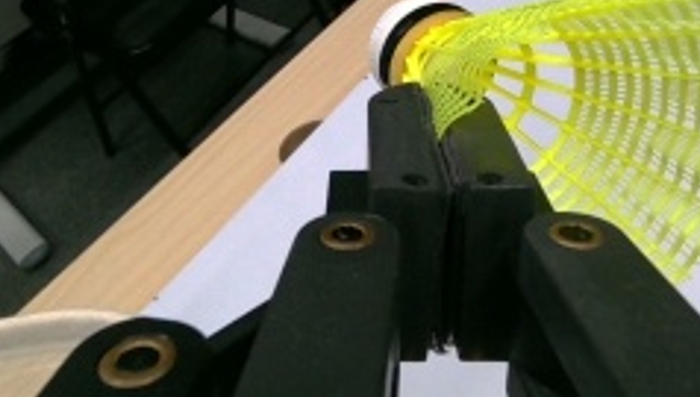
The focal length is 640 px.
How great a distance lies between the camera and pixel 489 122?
0.102 metres

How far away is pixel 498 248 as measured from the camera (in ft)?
0.274

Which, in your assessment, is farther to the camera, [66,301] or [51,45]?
[51,45]

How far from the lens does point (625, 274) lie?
0.067 m

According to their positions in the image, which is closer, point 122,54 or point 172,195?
point 172,195

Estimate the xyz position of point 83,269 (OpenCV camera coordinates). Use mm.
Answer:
(-180, 47, 449)

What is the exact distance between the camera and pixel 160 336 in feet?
0.217

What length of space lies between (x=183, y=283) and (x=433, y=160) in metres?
0.321

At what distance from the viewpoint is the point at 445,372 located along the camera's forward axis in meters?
0.310

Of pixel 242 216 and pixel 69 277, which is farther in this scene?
pixel 69 277

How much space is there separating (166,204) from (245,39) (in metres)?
1.283

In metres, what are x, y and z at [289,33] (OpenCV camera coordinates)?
(-0.150, -0.414, 1.581)

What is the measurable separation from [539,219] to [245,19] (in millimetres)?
1735

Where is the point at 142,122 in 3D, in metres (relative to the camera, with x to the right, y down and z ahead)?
(-0.509, -0.191, 1.591)

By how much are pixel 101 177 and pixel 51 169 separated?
0.165 meters

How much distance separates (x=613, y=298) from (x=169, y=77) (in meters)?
1.704

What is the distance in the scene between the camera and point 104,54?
108.2 cm

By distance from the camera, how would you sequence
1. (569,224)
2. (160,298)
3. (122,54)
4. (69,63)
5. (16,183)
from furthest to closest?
(69,63), (16,183), (122,54), (160,298), (569,224)

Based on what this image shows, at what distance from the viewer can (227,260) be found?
1.275 ft

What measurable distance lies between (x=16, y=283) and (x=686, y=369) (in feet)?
4.954

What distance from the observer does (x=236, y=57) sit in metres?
1.634

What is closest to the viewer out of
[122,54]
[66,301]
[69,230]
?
[66,301]

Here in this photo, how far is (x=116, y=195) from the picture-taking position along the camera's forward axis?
1.457m
